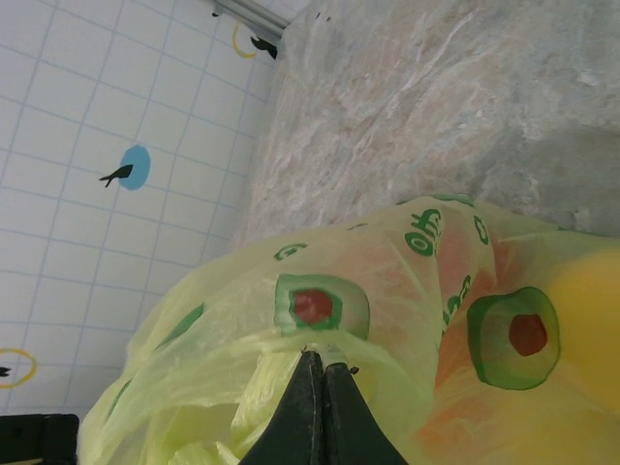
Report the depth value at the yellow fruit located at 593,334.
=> Approximately 18.6 cm.
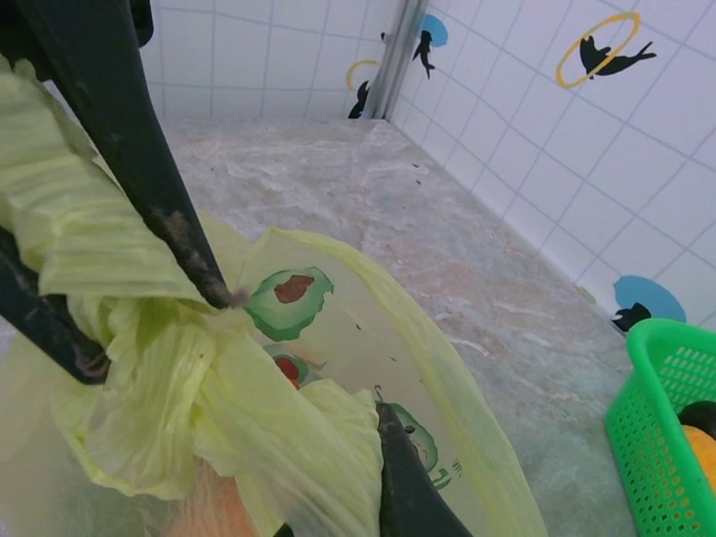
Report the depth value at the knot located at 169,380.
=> Approximately 9.8 cm.
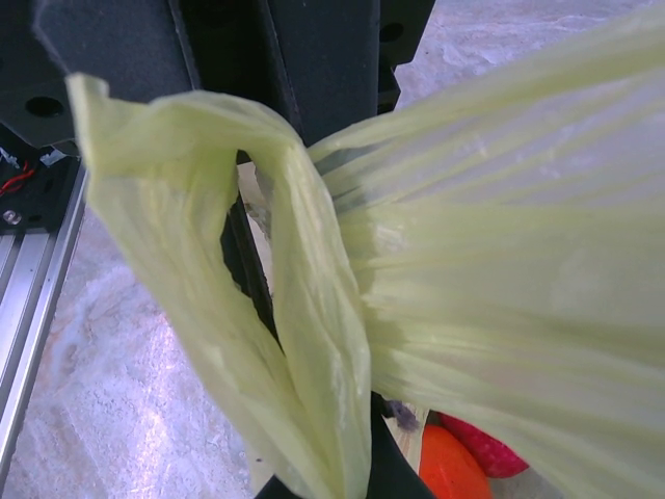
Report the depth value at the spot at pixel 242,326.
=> Approximately 6.8 cm.
